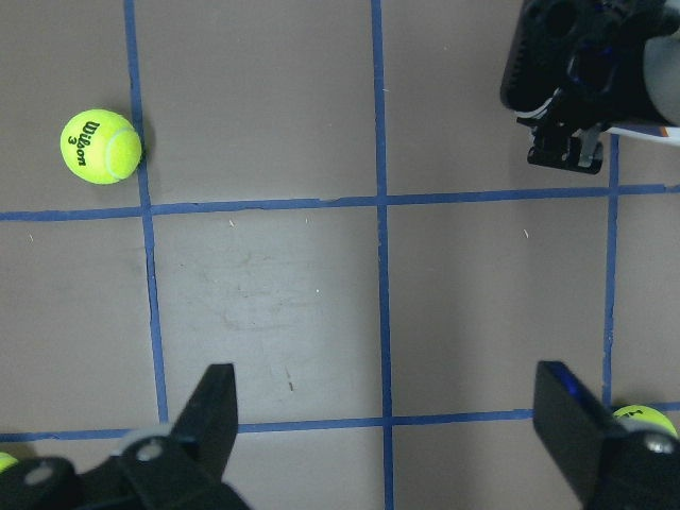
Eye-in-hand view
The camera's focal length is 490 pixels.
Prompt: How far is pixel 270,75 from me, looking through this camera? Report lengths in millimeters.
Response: About 496 mm from the camera.

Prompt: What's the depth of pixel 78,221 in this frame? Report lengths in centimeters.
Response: About 50 cm.

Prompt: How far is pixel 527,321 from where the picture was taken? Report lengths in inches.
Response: 20 in from the camera.

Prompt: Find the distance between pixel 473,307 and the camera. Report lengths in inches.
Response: The depth is 20 in.

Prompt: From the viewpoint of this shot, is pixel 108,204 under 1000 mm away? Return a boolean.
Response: true

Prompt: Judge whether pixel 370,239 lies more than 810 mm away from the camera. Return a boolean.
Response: false

